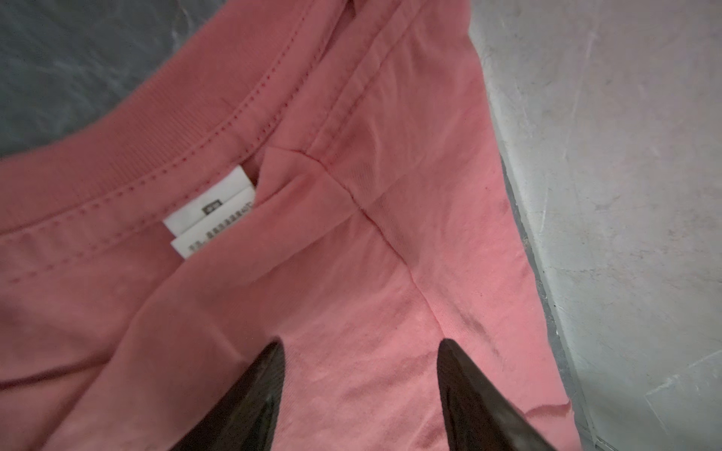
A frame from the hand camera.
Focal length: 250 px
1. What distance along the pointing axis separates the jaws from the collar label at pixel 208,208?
9 millimeters
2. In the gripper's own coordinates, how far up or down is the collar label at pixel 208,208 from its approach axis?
up: 55 millimeters
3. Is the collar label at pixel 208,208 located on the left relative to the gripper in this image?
yes
